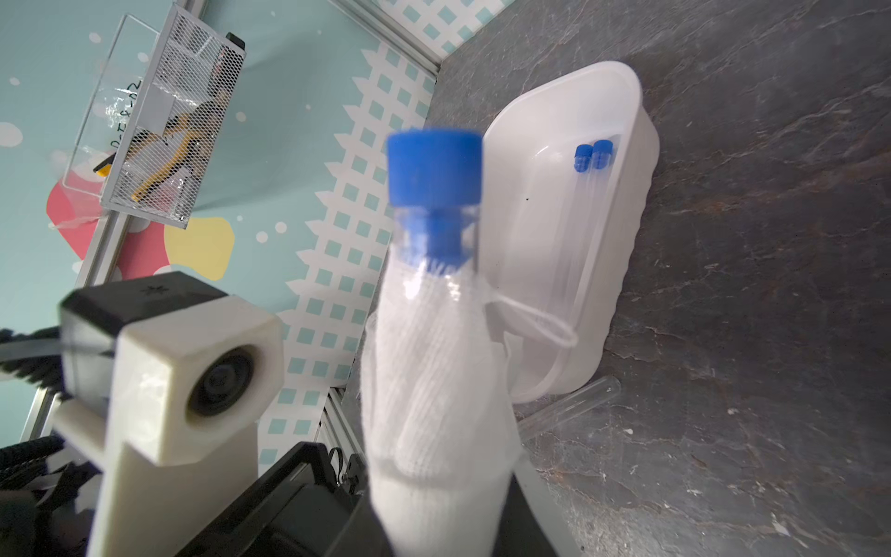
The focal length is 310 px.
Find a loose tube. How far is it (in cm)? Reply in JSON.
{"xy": [573, 402], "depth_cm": 24.8}
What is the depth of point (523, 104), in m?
0.301
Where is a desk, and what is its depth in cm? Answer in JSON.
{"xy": [747, 338], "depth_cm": 17.8}
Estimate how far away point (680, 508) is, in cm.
18.2
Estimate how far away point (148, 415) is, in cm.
7.1
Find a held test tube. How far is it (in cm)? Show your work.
Pixel: (435, 226)
Endpoints: (389, 201), (480, 201)
Apparent size = 480 - 389 = 91 px
True size ≈ 1.6 cm
Depth = focal length * true size / apparent size = 310 * 1.6 / 91 = 5.5 cm
